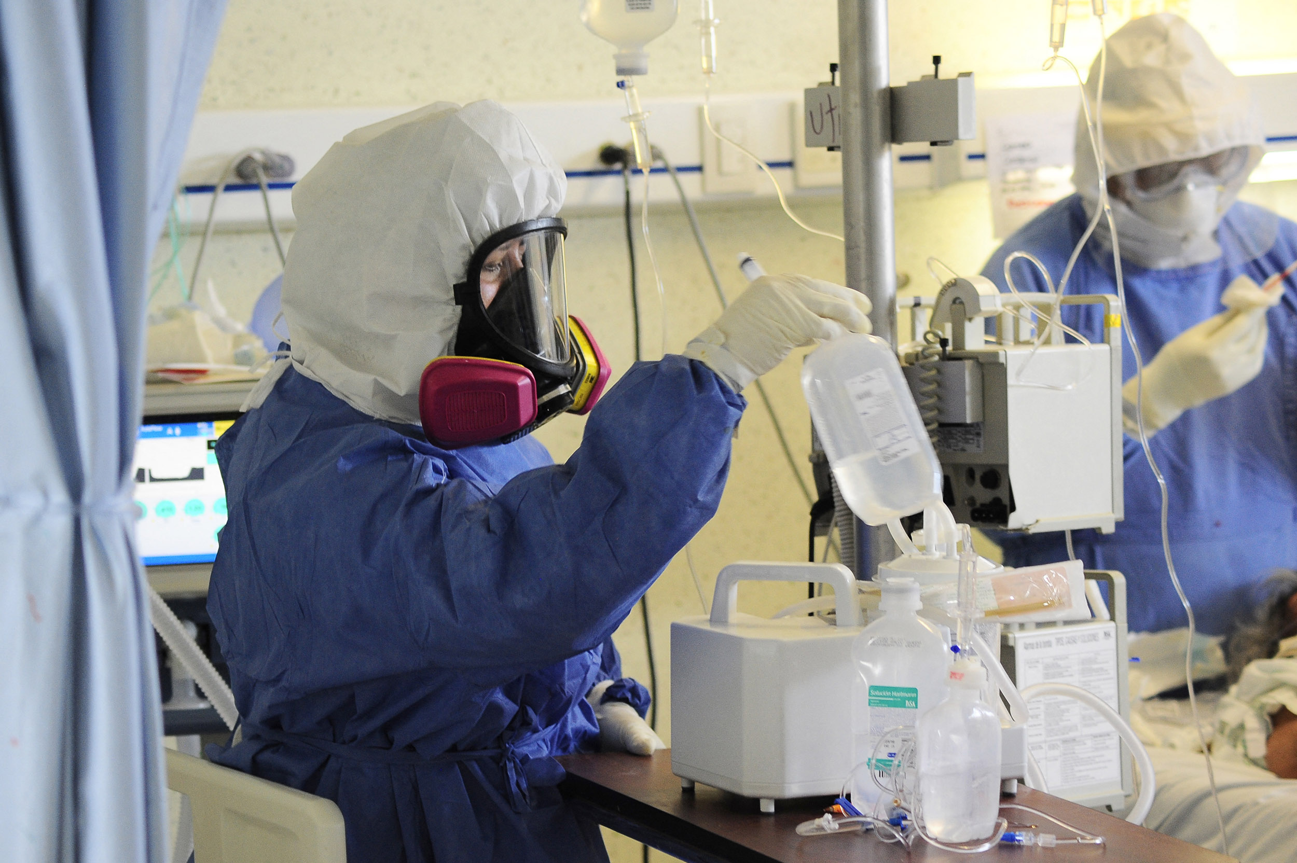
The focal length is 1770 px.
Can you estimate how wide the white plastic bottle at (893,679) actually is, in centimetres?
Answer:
8 centimetres
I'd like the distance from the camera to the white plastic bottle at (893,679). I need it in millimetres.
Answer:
1571 millimetres
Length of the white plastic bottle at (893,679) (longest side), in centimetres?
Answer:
20 centimetres
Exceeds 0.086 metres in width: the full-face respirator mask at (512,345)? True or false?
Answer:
true
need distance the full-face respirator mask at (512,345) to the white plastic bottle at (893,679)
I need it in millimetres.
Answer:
507 millimetres
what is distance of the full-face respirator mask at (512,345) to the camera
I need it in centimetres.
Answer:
177 centimetres
